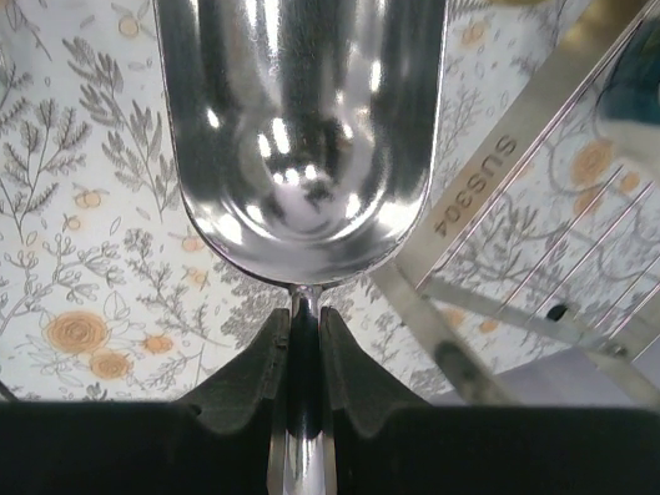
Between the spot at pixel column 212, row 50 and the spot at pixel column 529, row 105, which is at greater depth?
spot at pixel column 529, row 105
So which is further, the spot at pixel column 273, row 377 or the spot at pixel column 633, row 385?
spot at pixel column 633, row 385
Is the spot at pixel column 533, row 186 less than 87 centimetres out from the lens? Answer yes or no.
yes
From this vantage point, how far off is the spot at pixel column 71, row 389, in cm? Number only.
35.8
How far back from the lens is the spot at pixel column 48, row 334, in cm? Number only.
32.3
